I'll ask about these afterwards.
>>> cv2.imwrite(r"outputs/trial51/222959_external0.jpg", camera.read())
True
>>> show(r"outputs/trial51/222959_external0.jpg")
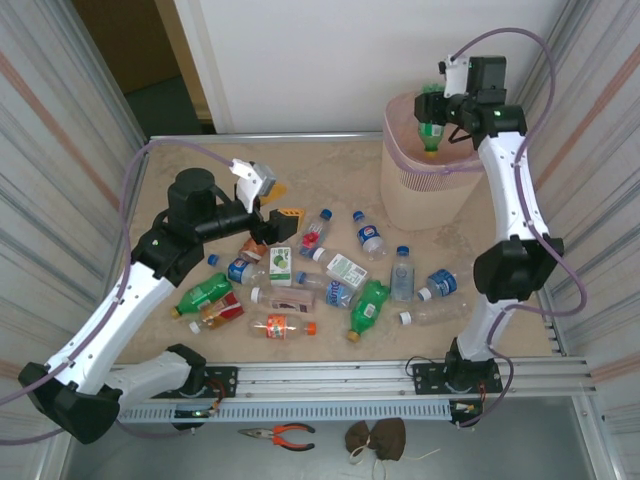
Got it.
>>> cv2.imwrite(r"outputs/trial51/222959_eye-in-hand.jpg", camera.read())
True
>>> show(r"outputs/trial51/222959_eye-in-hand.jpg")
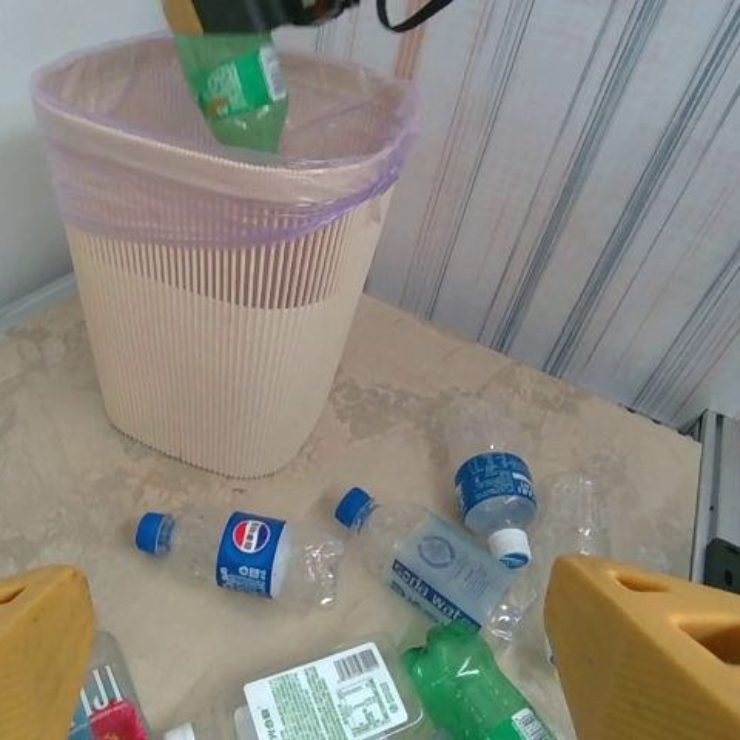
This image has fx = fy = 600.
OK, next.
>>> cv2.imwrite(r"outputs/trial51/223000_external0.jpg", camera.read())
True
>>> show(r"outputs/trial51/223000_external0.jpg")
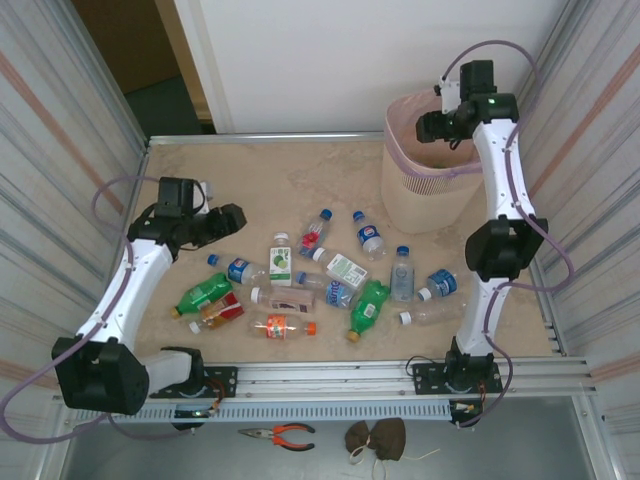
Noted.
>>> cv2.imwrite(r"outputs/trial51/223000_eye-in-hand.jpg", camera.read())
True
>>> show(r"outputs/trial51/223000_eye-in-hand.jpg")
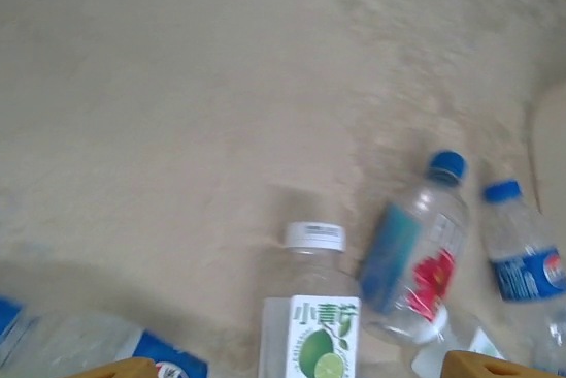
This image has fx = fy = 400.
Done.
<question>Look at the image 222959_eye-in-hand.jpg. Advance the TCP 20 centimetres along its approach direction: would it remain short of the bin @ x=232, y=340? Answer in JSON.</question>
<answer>{"result": true}</answer>
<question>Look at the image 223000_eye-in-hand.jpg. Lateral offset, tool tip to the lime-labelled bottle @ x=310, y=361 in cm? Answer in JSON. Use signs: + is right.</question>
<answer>{"right_cm": 1.0}</answer>
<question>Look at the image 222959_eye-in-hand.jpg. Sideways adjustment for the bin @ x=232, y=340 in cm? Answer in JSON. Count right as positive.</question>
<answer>{"right_cm": -5.8}</answer>
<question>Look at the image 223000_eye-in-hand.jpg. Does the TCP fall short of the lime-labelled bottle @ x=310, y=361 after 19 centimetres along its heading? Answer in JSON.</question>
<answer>{"result": false}</answer>
